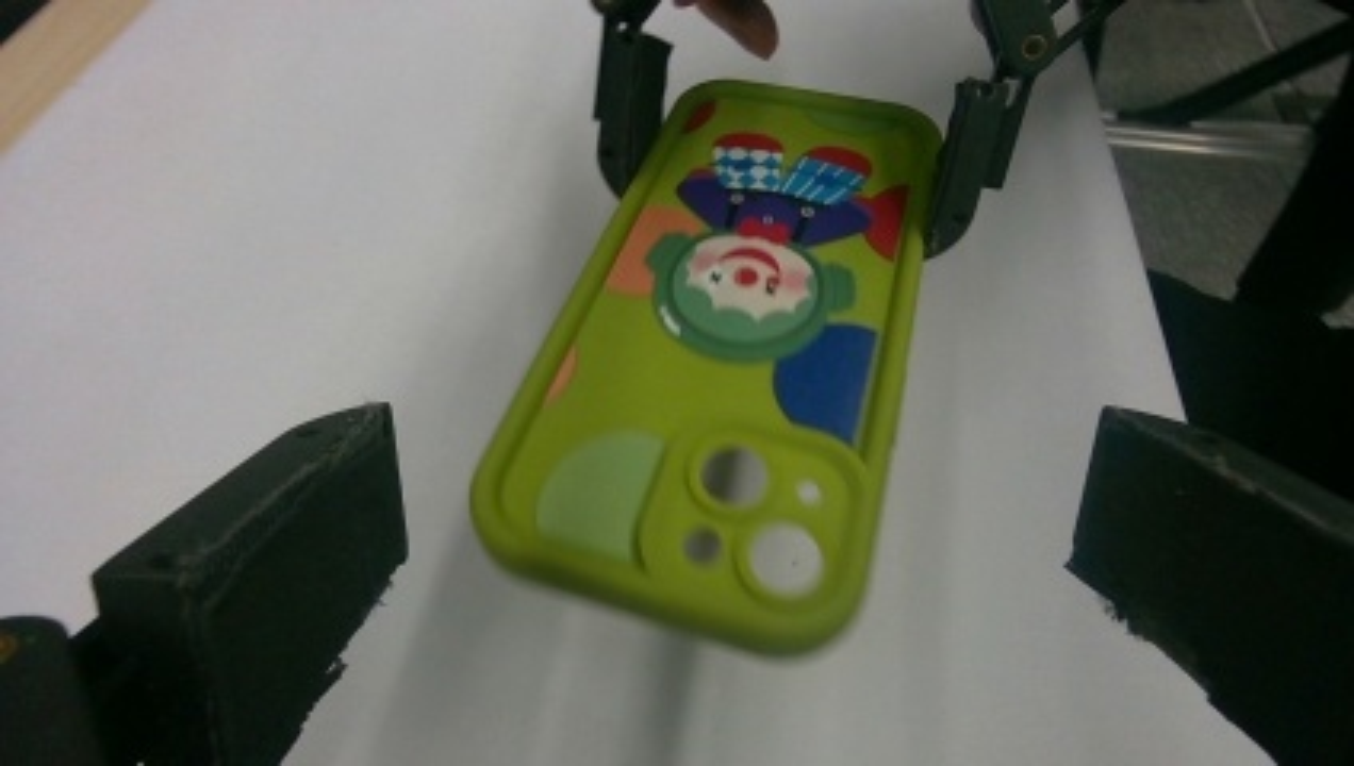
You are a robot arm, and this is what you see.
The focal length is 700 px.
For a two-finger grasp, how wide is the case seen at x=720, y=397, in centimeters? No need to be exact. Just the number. 7
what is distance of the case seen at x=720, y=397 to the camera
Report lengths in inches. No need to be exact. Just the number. 6
